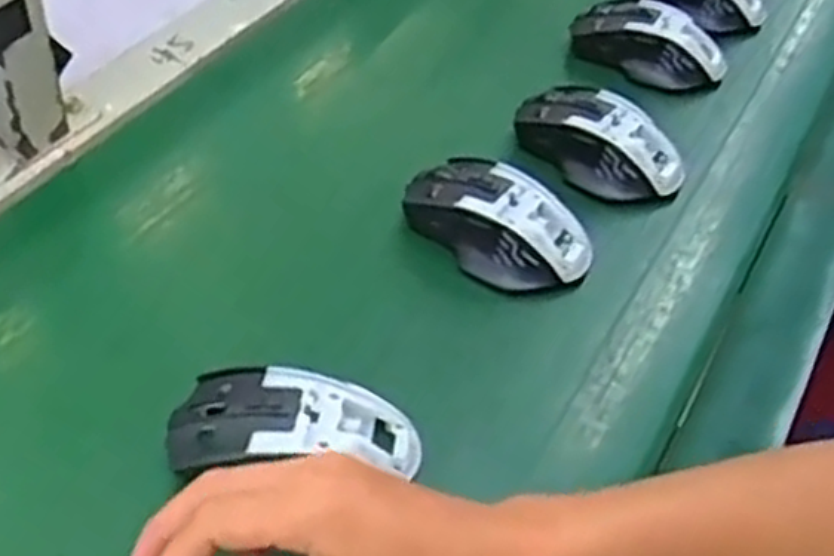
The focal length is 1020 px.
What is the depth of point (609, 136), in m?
0.652
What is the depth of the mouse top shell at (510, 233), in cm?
60.5
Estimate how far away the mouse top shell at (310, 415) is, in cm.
48.1
